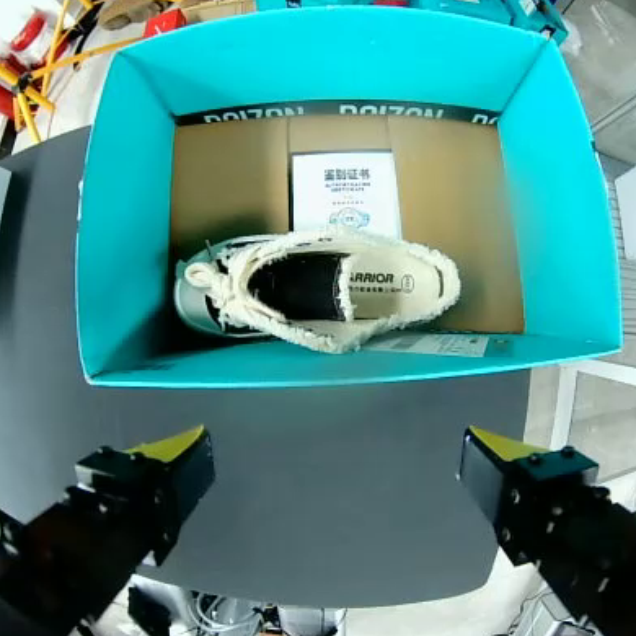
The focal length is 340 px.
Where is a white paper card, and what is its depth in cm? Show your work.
Location: (346, 188)
Edge pixels: (291, 194), (397, 194)
Size in the image = 397 - 291 = 106 px
Real size ≈ 11.2 cm
Distance from the camera = focal length * real size / size in the image = 340 * 11.2 / 106 = 35.9 cm
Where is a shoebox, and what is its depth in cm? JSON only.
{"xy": [126, 220], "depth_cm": 25.2}
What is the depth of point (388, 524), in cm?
35.4
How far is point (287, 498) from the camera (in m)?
0.352
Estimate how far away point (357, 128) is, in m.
0.342
